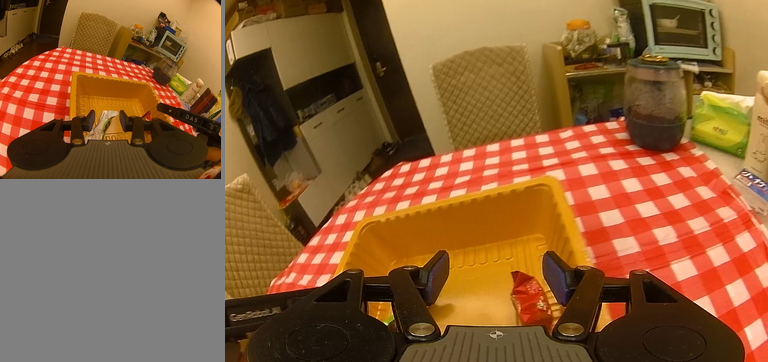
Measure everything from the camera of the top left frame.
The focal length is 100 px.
Measure the straight-line distance from the white bottle at 193,90 to the white-and-green snack packet at 102,125.
1: 225 millimetres
2: 361 millimetres
3: 578 millimetres
3
Which lies at the greater depth: the spot at 84,101 or the white-and-green snack packet at 102,125?
1: the white-and-green snack packet at 102,125
2: the spot at 84,101
2
Which is the far one, the yellow plastic tray at 108,81 or the white bottle at 193,90?
1: the yellow plastic tray
2: the white bottle
2
